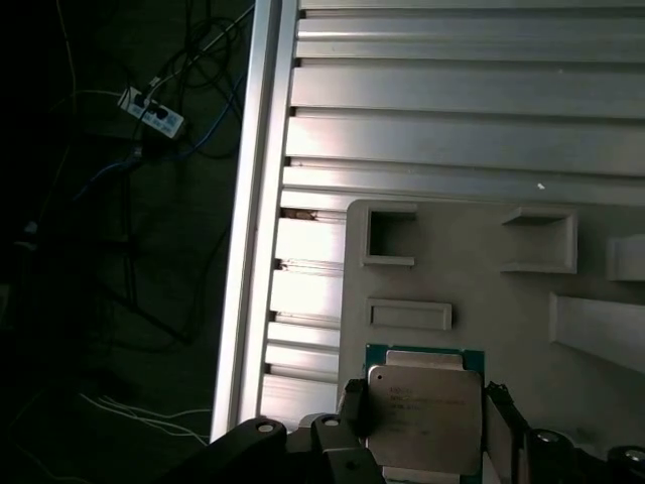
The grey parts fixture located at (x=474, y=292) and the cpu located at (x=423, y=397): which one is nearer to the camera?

The cpu.

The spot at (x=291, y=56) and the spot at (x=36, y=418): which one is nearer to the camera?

The spot at (x=291, y=56).

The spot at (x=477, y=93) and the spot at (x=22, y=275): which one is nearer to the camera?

The spot at (x=477, y=93).

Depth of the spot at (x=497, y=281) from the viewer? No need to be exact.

Roughly 0.27 m.

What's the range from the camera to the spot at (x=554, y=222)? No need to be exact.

Roughly 0.25 m.

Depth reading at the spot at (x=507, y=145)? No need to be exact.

Roughly 0.28 m.

